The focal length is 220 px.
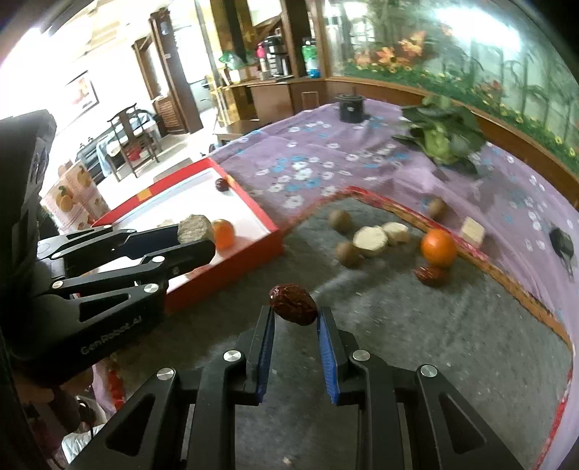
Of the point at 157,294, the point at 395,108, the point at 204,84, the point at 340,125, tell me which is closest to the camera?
the point at 157,294

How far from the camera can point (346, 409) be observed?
12.7cm

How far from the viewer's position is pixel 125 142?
2.018 m

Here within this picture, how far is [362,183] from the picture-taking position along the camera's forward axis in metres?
0.271

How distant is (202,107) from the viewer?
11.352 ft

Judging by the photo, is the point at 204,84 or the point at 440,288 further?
the point at 204,84

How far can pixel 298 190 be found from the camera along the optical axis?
0.958 ft

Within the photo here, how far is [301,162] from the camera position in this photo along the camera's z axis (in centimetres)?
33.3

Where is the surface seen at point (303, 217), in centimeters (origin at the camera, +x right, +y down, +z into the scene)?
(1.3, -4.5, 24.7)

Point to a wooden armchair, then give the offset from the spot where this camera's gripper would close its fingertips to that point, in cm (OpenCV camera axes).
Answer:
[132,139], offset (-207.9, -157.0, 192.4)

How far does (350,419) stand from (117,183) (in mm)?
3795

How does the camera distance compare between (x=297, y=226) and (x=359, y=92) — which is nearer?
(x=297, y=226)

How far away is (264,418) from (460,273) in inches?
8.45

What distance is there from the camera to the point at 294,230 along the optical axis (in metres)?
0.238

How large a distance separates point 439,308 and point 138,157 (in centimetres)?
415.1

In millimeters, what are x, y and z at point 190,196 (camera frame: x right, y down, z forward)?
(-159, -95, 316)

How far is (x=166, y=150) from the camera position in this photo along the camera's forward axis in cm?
279.8

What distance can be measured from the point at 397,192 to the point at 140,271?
28.1 cm
